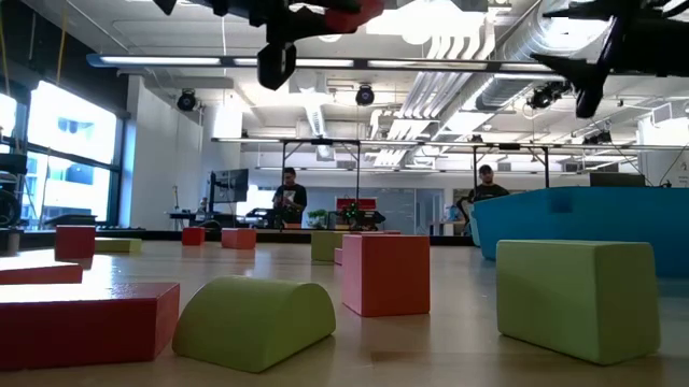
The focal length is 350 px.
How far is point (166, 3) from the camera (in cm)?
37.5
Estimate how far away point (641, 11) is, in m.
0.43
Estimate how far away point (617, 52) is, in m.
0.44
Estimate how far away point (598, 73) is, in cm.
45.0
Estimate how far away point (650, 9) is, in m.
0.42
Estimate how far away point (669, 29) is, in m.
0.38
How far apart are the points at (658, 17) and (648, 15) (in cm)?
1.1
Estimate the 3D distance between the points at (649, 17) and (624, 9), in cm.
5.5
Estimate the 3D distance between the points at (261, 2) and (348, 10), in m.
0.09
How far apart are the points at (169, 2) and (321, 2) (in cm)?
17.4
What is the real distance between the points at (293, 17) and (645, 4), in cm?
42.6
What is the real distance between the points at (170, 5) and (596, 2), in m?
0.49
